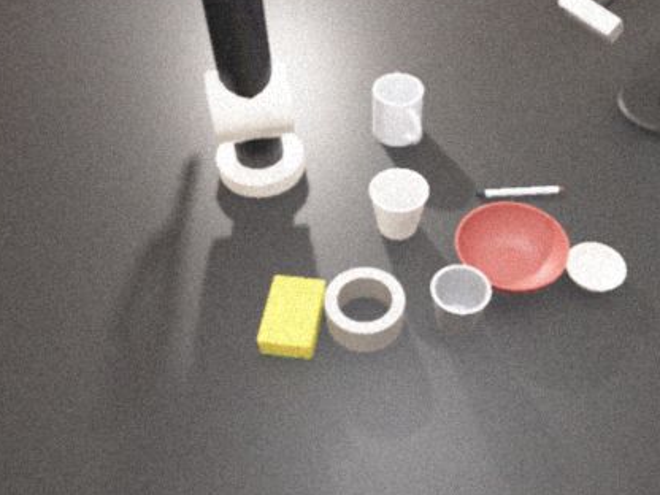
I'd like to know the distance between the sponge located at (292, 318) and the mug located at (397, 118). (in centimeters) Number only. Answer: 40.2
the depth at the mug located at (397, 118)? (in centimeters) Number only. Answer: 113.0
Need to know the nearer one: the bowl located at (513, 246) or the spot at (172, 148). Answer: bowl located at (513, 246)
